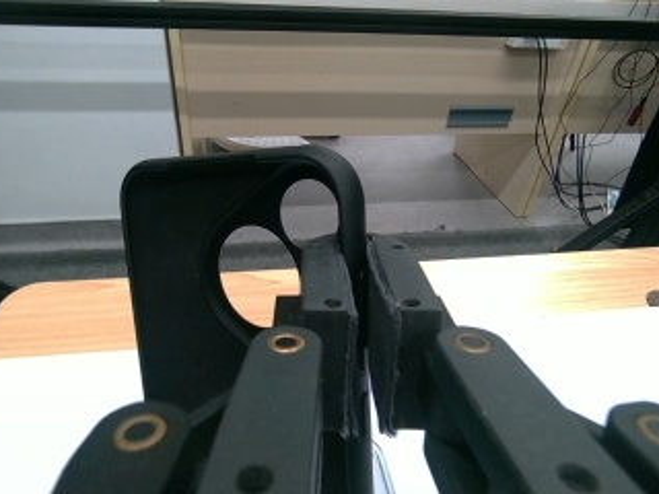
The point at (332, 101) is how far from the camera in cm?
around 131 cm
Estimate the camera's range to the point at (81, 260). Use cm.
around 132 cm
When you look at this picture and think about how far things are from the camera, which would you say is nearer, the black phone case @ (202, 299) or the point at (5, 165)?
the black phone case @ (202, 299)
